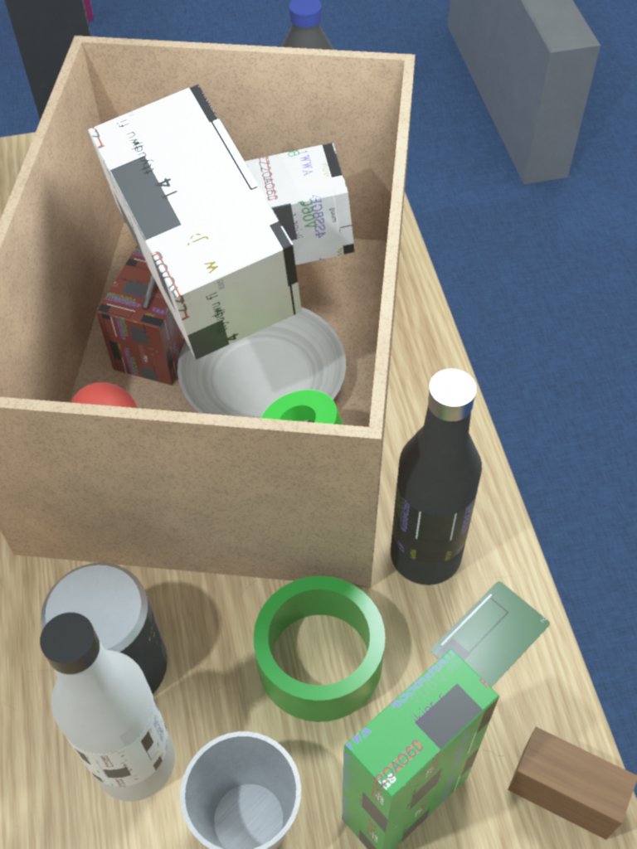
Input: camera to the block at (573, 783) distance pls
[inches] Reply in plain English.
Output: Maybe 27 inches.
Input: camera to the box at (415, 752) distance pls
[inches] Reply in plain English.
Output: Maybe 23 inches.
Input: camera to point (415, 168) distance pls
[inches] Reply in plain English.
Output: Maybe 92 inches.
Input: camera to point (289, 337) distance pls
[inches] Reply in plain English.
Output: Maybe 38 inches.
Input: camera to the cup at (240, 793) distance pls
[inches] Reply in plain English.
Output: Maybe 29 inches.
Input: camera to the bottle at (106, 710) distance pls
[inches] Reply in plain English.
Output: Maybe 24 inches.
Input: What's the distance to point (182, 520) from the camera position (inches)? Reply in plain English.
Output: That's 30 inches.
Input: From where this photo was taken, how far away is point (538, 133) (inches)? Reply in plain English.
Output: I'd say 86 inches.
